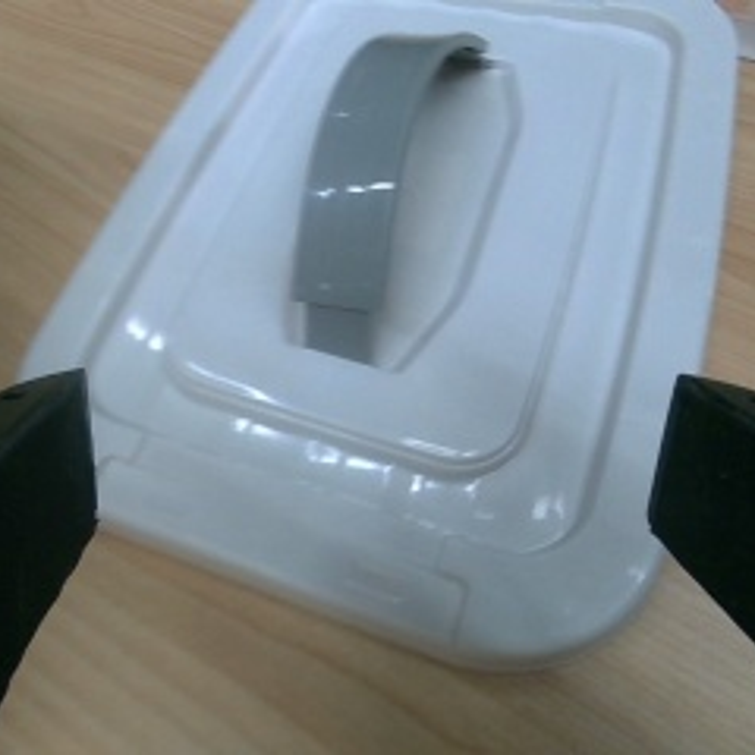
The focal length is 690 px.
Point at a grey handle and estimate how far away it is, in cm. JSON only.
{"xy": [379, 180], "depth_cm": 16.5}
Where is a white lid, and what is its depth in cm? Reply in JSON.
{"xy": [394, 331], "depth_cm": 18.1}
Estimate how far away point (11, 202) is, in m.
0.233
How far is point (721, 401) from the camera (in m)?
0.085
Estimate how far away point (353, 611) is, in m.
0.155
